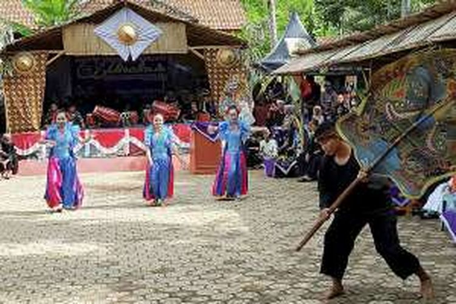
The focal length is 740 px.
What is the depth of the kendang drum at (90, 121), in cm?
2076.6
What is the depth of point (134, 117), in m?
21.03
